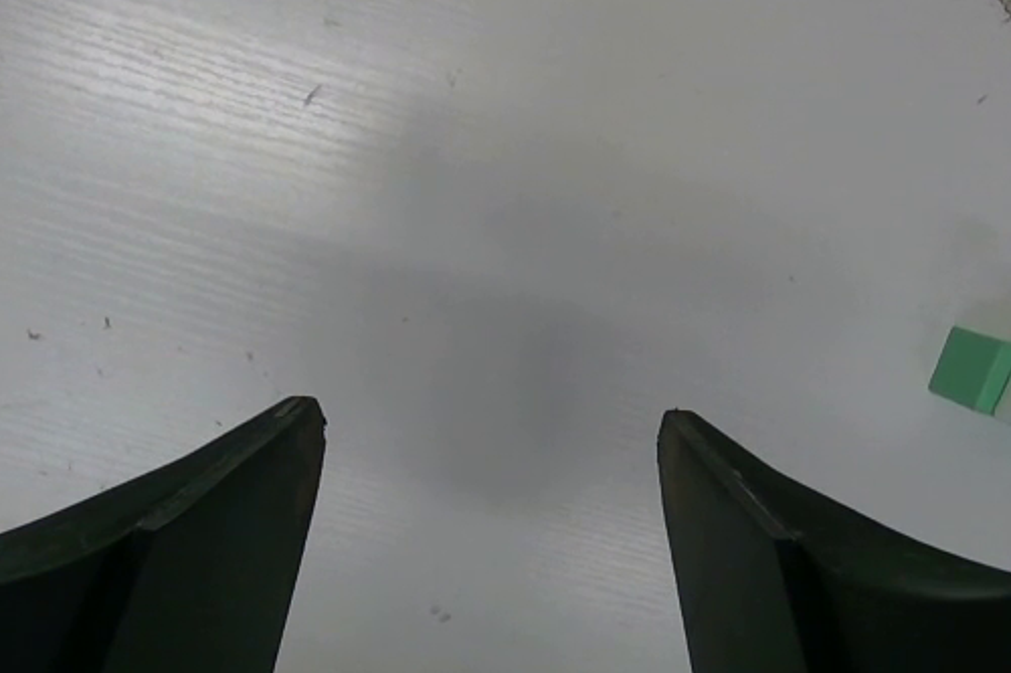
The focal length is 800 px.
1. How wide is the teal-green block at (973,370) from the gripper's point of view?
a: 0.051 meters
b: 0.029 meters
b
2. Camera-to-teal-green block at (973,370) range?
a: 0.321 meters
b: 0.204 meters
a
